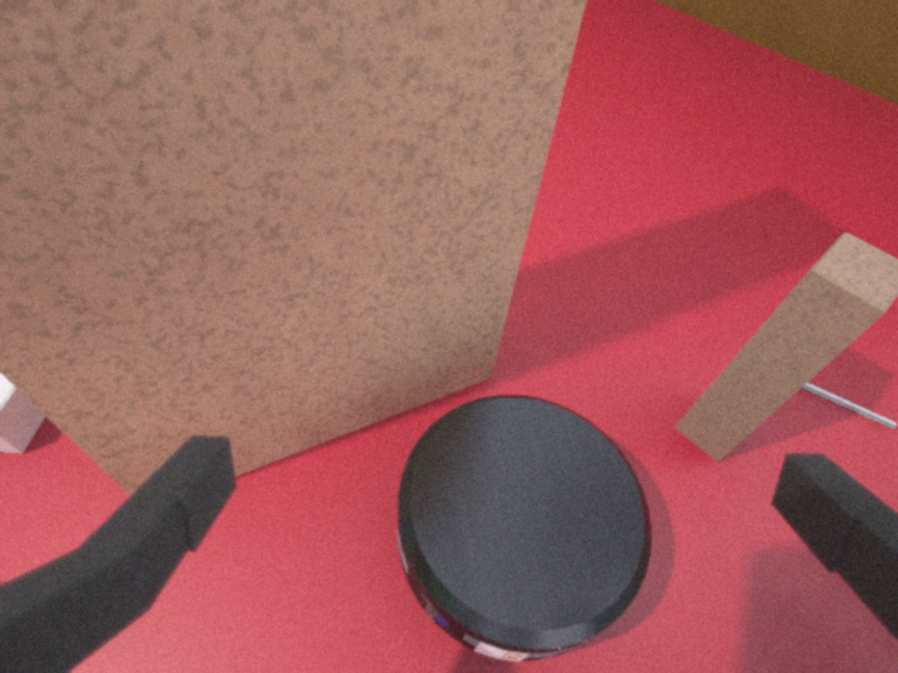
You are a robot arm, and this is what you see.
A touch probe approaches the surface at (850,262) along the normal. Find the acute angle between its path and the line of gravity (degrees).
0 deg.
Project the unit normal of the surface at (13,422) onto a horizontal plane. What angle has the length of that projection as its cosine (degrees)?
0 deg.
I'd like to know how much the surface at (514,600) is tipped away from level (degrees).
0 deg.
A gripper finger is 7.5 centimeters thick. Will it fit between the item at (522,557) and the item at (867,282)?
Nope.
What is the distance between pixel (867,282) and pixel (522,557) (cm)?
13.1 centimeters.
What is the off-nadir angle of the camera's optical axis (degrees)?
39 deg.
